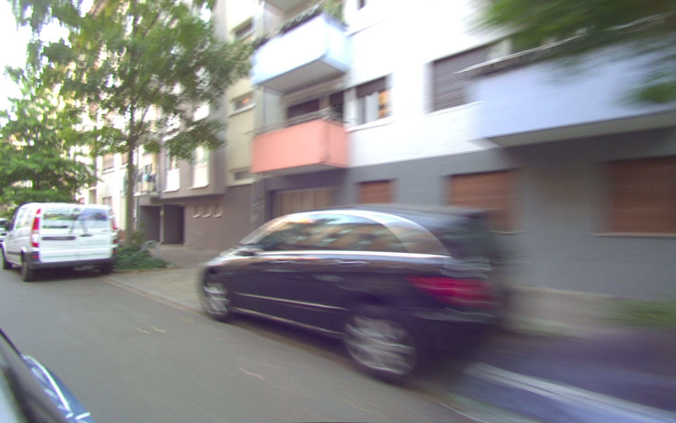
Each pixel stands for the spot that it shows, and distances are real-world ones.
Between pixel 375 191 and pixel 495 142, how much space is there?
3.43 m

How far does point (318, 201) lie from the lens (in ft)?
37.1

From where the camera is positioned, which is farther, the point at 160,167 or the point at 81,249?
the point at 160,167

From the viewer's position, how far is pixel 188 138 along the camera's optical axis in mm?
12548

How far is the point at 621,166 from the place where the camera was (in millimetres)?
6083

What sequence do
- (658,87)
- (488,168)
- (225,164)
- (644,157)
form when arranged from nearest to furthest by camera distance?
1. (658,87)
2. (644,157)
3. (488,168)
4. (225,164)

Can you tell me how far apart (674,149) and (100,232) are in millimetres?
12054

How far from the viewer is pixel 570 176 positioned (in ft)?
21.3

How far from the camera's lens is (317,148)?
29.9ft

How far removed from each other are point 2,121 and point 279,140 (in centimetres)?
2102

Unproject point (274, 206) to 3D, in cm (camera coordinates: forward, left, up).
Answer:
(1263, 210, 14)

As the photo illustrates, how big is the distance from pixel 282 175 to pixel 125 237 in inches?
249

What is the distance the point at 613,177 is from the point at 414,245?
5086 mm

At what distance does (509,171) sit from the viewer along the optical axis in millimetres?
7265

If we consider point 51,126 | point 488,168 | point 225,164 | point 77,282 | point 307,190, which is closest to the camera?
point 488,168

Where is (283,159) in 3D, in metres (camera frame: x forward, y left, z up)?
(10.00, 1.41, 1.42)

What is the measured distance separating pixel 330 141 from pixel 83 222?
6.52m

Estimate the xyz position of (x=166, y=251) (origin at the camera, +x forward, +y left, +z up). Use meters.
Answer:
(15.06, 7.14, -1.72)

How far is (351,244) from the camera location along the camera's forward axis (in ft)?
12.3

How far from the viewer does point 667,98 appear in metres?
4.18

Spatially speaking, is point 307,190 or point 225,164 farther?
point 225,164

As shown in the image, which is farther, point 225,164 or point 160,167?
point 160,167

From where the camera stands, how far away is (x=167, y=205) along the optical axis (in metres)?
17.8
